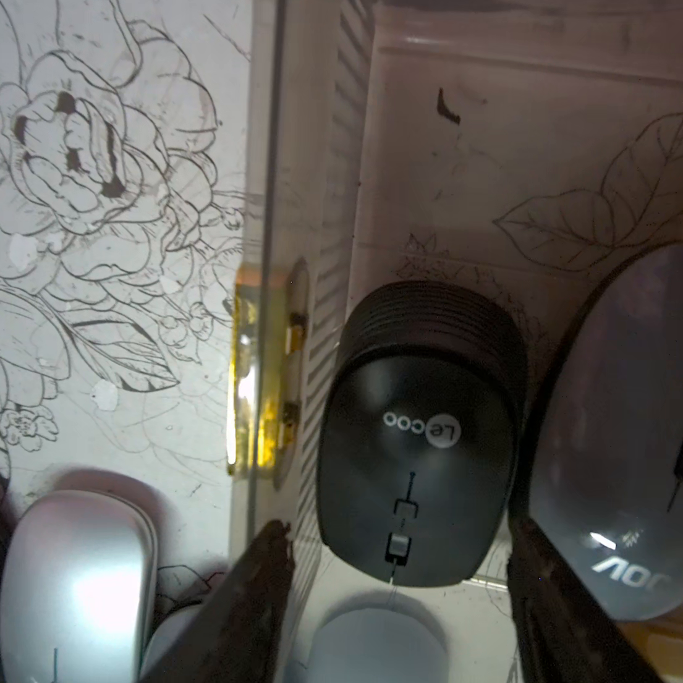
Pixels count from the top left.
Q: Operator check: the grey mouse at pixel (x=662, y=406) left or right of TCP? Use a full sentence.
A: To bring the tool in line with the grey mouse at pixel (x=662, y=406), nudge it right.
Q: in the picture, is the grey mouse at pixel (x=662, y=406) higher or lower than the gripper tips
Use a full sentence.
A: In the picture, the grey mouse at pixel (x=662, y=406) appears higher than the gripper tips.
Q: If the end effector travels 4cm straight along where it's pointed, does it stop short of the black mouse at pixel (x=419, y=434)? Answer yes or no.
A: No
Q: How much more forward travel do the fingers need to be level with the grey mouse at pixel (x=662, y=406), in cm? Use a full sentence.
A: Counting only the direction the gripper points, the grey mouse at pixel (x=662, y=406) is ahead of the jaw tips by 2.2cm.
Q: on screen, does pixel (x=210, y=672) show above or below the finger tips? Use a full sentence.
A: Pixel (x=210, y=672) appears below the finger tips in the 2D image.
